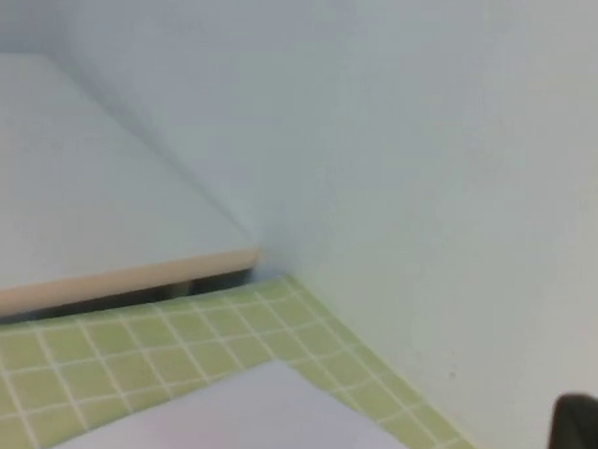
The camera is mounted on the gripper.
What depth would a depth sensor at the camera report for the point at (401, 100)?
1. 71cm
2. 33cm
1
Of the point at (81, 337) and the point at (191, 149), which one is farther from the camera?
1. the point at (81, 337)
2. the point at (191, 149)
2
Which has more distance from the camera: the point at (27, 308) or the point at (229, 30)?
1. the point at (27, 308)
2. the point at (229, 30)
2
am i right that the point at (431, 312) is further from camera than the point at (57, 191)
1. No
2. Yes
1
